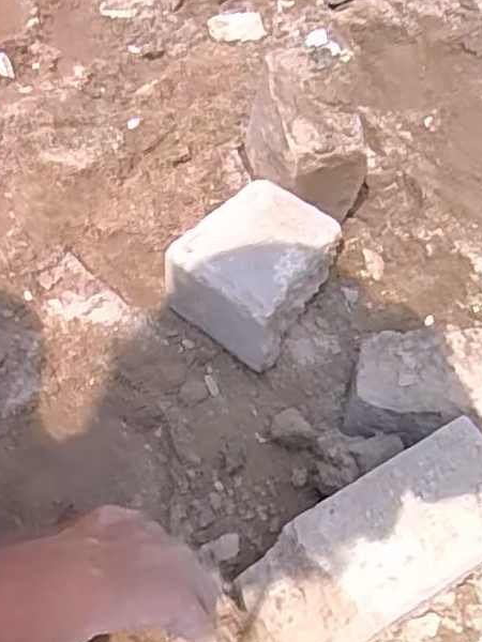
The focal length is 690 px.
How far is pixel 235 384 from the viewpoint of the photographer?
482mm

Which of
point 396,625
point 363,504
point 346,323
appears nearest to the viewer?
point 363,504

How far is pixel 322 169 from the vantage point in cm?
48.8

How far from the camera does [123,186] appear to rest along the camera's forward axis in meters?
0.571

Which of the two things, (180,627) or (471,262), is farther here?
(471,262)

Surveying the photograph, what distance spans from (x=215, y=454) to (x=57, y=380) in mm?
121

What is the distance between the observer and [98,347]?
0.489 metres

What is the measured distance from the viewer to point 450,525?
1.117ft

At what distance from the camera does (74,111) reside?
608 mm

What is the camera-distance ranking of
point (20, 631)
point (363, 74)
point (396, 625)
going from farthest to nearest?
1. point (363, 74)
2. point (396, 625)
3. point (20, 631)

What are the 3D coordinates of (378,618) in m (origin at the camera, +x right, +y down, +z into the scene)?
(0.062, 0.134, 0.323)

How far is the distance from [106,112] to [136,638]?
0.426 m

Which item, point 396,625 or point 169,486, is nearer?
point 396,625

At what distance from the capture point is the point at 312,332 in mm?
511

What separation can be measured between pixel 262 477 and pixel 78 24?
0.479 m

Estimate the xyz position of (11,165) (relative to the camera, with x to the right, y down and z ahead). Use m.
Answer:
(-0.193, -0.131, 0.570)

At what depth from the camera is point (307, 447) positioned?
1.494ft

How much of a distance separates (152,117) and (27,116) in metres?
0.112

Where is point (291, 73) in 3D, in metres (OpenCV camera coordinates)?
(0.037, -0.179, 0.494)

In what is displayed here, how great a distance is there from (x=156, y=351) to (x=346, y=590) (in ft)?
0.716

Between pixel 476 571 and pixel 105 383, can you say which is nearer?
pixel 476 571

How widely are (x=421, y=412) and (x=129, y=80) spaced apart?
1.322 ft

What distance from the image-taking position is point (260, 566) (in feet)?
1.225
